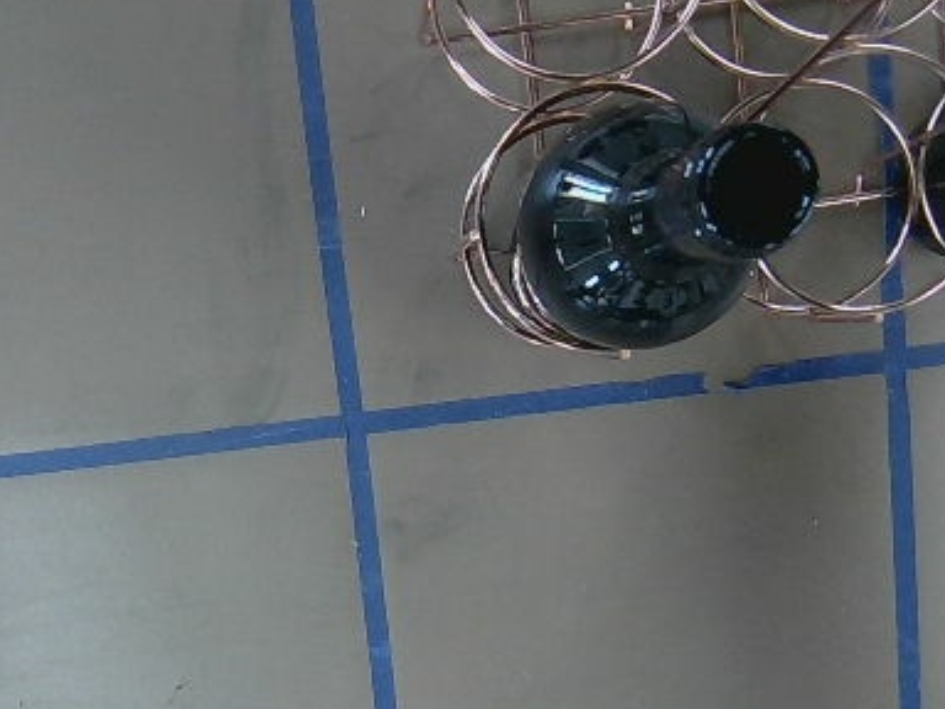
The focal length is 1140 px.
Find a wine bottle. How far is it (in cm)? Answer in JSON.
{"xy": [650, 215], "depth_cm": 28.5}
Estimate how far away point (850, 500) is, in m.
0.50
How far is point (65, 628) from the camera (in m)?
0.51
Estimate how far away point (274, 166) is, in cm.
48.2
